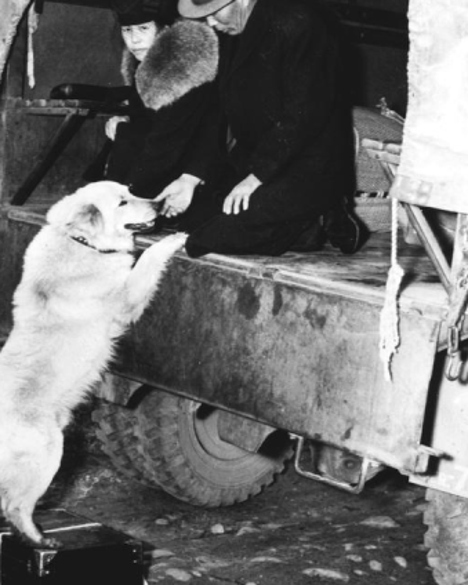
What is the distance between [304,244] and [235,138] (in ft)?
1.93

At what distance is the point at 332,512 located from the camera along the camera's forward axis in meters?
6.03

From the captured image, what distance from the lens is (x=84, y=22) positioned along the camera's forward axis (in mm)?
6168

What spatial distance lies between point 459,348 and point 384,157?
2.35 ft

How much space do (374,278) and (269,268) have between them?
1.43 feet

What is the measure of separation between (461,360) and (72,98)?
8.29ft

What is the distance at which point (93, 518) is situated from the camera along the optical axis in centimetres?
581

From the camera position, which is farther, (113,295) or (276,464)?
(276,464)

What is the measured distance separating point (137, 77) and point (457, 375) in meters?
2.26

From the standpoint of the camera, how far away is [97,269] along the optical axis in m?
4.81

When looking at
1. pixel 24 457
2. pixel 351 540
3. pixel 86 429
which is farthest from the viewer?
pixel 86 429

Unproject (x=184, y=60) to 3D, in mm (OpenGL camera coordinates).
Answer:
(-219, 1024, -5346)

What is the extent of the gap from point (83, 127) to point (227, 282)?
2.02 metres

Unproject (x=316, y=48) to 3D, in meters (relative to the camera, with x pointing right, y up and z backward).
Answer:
(0.34, 1.00, -5.01)

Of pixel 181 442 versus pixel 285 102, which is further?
pixel 181 442

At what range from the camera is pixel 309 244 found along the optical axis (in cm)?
525

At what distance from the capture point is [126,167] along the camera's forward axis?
19.0 feet

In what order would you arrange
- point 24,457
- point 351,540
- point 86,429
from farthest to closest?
point 86,429, point 351,540, point 24,457

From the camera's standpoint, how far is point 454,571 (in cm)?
466

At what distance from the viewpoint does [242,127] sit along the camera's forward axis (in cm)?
522

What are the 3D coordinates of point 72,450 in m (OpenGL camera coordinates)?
(-0.90, -0.88, -6.74)

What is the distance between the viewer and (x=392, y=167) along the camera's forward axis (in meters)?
4.28

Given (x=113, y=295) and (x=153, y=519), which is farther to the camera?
(x=153, y=519)
